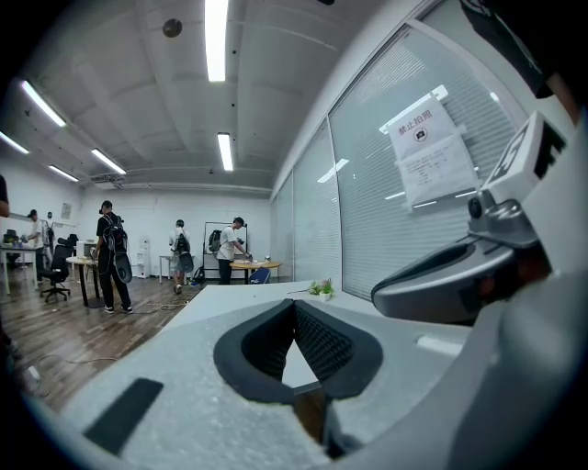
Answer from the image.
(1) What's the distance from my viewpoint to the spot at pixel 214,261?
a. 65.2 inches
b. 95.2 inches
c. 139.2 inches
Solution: c.
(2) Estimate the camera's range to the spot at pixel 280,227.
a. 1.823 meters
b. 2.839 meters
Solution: b.
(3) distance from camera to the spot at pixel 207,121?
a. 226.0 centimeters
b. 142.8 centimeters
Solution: a.
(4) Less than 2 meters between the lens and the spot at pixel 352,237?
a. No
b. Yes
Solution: b.
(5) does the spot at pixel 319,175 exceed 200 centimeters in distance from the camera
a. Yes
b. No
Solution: b.
